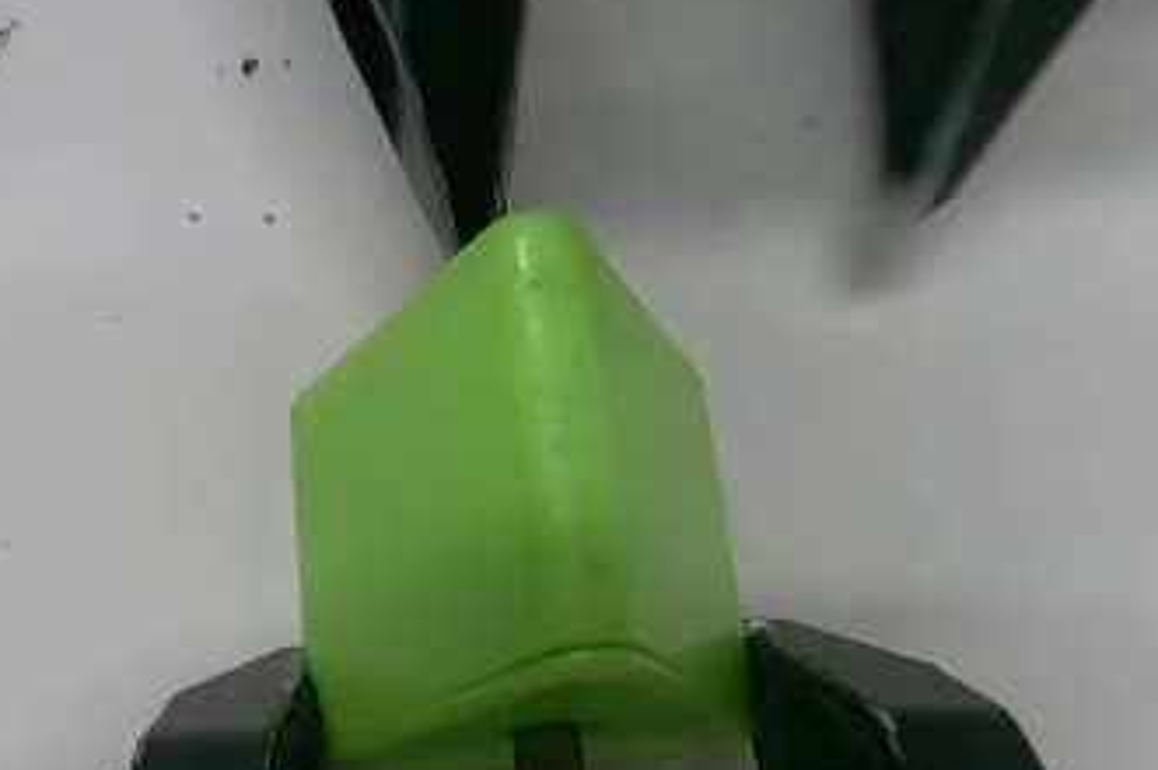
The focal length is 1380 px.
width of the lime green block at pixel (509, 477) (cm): 3.0
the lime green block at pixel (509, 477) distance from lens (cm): 8.4
